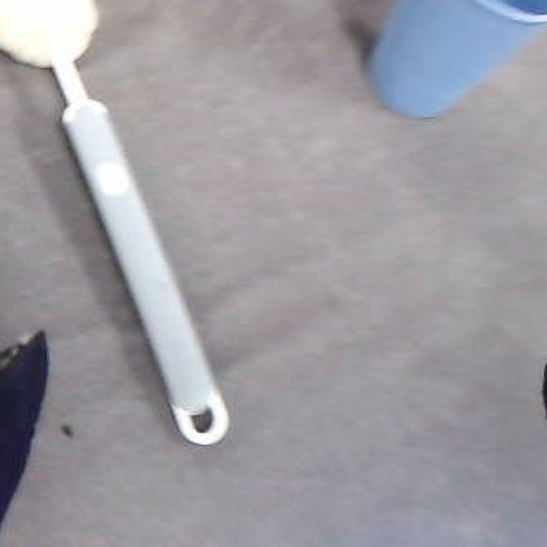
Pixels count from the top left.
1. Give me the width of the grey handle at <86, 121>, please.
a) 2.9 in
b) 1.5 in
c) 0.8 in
c
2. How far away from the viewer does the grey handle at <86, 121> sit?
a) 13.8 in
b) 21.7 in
a
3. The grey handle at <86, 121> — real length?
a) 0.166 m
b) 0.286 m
a
